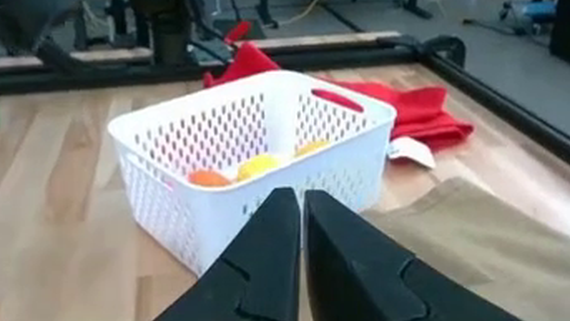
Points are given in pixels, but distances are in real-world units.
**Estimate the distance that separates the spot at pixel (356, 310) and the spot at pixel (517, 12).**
about 4.41 m

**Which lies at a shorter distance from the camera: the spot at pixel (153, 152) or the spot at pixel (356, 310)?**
the spot at pixel (356, 310)

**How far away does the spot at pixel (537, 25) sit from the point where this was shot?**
about 3.88 m

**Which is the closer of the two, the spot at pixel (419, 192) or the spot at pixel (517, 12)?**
the spot at pixel (419, 192)

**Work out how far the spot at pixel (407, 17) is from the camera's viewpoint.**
about 3.92 m

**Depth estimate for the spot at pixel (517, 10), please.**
about 3.98 m

